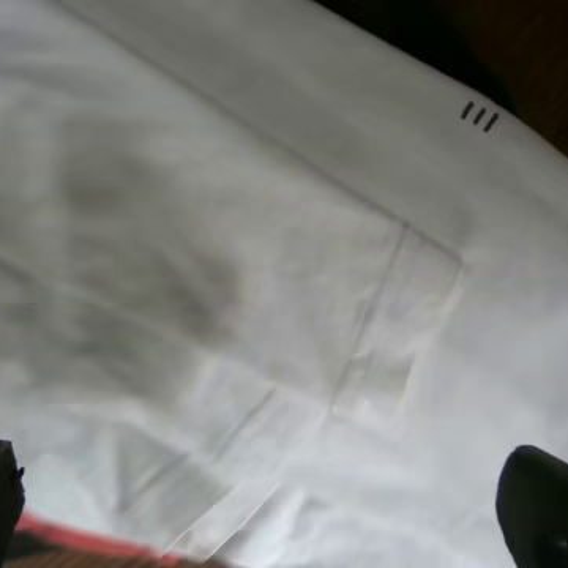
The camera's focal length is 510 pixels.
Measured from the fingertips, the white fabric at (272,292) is 104 mm away.
